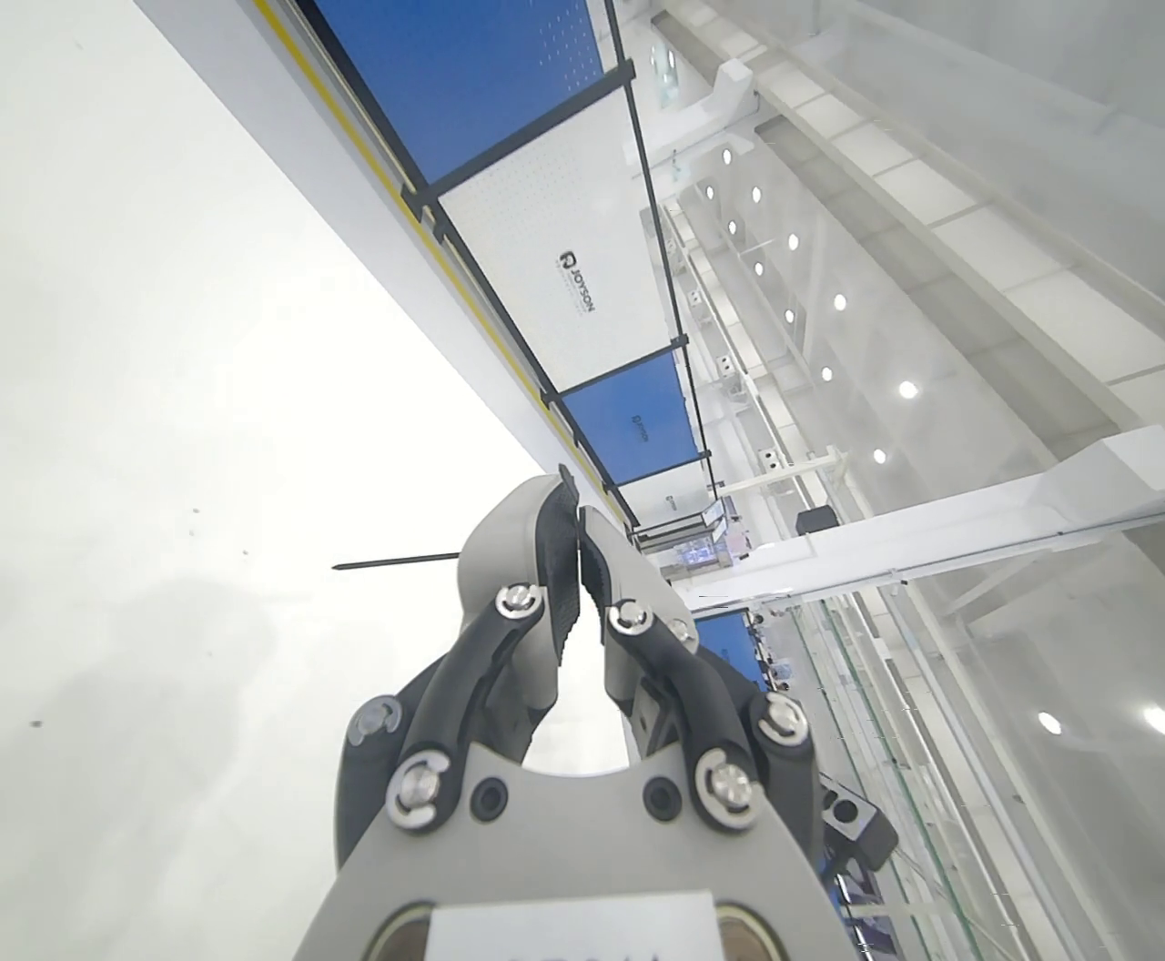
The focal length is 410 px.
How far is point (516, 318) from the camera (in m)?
2.35
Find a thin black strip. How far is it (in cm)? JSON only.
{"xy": [616, 78], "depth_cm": 162.4}
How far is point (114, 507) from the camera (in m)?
0.17
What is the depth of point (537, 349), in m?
2.52
